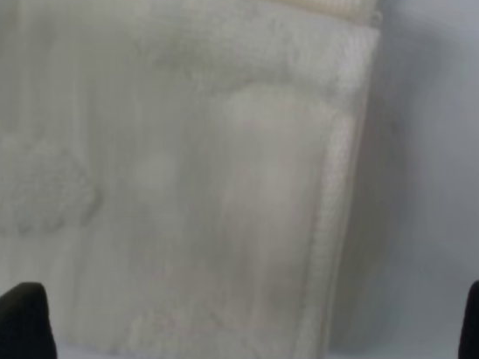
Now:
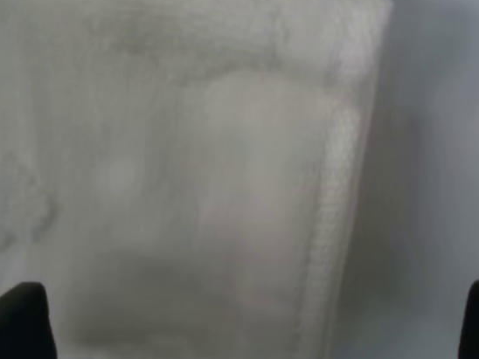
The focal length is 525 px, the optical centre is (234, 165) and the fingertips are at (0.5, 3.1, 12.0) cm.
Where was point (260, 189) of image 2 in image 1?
[270, 180]
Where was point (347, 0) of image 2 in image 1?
[344, 30]
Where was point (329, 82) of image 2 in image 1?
[330, 94]
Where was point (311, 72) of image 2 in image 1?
[315, 86]
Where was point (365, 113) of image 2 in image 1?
[359, 120]
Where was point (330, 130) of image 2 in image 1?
[330, 134]
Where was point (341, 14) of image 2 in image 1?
[339, 40]
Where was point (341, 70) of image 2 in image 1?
[339, 84]
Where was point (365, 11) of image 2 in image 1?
[358, 39]
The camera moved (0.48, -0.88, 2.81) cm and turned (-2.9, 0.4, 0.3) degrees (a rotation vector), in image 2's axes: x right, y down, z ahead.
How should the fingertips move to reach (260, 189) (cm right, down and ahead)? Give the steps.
In image 1: (270, 180)
Lens distortion: small
Corrected for the turn = (270, 180) rotated by (2.9, -0.4, -0.3) degrees = (266, 153)
Disparity in y = 153 − 189 = -36 px
Pixels from centre = 153 − 165 = -12 px
Depth = (focal length × move down − pixels from centre × move ahead) / disparity = (525 × (-0.88) − (-12) × 2.81) / (-36) = (-462 − (-33.72)) / (-36) = -428.28 / (-36) = 11.9 cm
Right of the camera = (x − centre x) × depth / focal length = (260 − 234) × 11.9 / 525 = 0.6 cm
Down from the camera = (y − centre y) × depth / focal length = (189 − 165) × 11.9 / 525 = 0.5 cm
Offset = (right, down, depth) − fingertips = (0.6, 0.5, 11.9) − (0.5, 3.1, 12.0) = (0.1, -2.6, -0.1) cm
Would the fingertips close on that exact spot? no
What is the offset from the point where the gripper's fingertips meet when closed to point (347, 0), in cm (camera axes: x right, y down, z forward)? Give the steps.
In image 1: (344, 30)
Lens distortion: small
Corrected for the turn = (344, 30) rotated by (2.9, -0.4, -0.3) degrees = (341, 1)
Disparity in x = 341 − 347 = -6 px, too small to triangulate
Estimated depth ≈ 10.4 cm
Right of the camera = (x − centre x) × depth / focal length = (347 − 234) × 10.4 / 525 = 2.2 cm
Down from the camera = (y − centre y) × depth / focal length = (0 − 165) × 10.4 / 525 = -3.3 cm
Offset = (right, down, depth) − fingertips = (2.2, -3.3, 10.4) − (0.5, 3.1, 12.0) = (1.7, -6.4, -1.6) cm
Would the fingertips close on that exact spot? no
